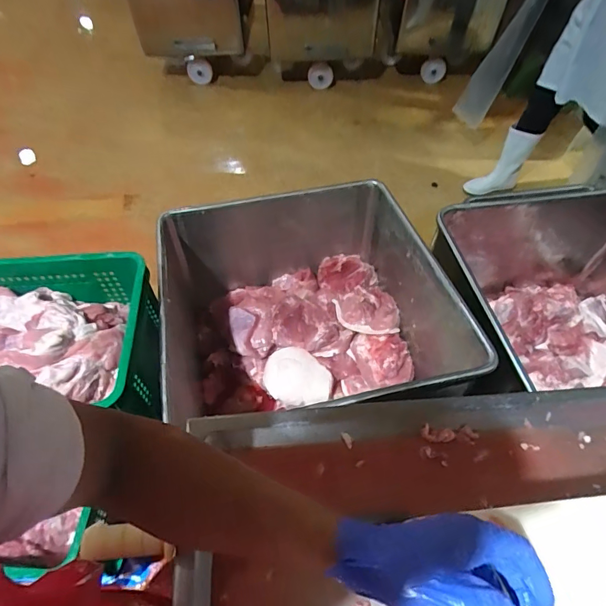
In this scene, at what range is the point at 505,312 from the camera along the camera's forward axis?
54.45 inches

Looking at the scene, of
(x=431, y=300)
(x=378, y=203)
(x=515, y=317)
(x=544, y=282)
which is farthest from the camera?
(x=544, y=282)

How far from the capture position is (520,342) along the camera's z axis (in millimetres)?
1341

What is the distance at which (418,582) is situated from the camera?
27.3cm

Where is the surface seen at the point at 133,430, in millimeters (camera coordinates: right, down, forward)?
(-146, 110, 357)

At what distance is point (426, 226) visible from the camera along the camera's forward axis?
189.4 centimetres

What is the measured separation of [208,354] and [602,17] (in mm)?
1810

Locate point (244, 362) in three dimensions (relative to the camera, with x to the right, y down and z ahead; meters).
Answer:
(-0.174, 0.178, 1.244)

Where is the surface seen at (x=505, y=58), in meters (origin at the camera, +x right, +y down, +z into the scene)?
(0.995, -1.201, 2.043)

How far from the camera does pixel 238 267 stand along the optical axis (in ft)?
4.310

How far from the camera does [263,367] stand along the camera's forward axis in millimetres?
1235

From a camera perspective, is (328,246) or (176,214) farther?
(328,246)

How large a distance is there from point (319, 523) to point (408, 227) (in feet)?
2.892

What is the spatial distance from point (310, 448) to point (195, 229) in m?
0.746

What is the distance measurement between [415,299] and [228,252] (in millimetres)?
553

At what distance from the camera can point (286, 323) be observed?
1.262 meters

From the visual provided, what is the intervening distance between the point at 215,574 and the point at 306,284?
94.6cm

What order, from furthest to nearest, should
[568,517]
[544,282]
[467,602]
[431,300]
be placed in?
[544,282] > [431,300] > [568,517] > [467,602]

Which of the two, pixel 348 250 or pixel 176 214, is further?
pixel 348 250

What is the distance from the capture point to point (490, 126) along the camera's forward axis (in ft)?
8.123

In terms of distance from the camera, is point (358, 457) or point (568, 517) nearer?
point (568, 517)

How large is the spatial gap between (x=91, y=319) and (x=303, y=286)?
642mm

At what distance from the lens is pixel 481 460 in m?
0.594
